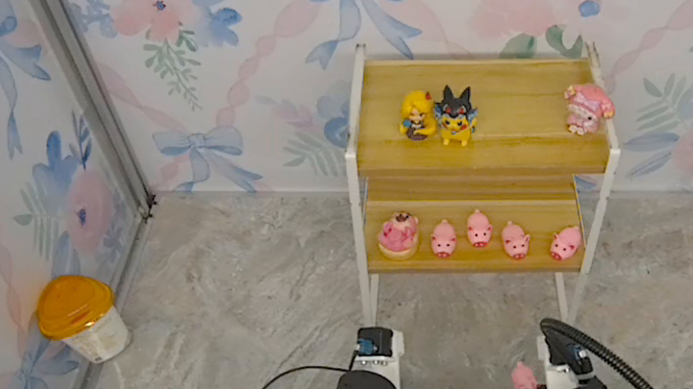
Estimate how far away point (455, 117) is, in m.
0.779
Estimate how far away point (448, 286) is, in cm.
111.7
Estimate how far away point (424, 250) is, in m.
0.946
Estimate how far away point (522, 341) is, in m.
1.056
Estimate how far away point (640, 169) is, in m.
1.236
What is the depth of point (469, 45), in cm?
105.5
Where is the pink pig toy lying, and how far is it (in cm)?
(515, 243), 93.0 cm
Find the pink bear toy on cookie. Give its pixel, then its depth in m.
(399, 235), 0.927 m
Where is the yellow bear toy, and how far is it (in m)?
(419, 116), 0.802 m
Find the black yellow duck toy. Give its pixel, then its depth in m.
(456, 116), 0.779 m
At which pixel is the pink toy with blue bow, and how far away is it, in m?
(588, 105), 0.788 m
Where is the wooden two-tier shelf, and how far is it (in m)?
(494, 166), 0.803 m
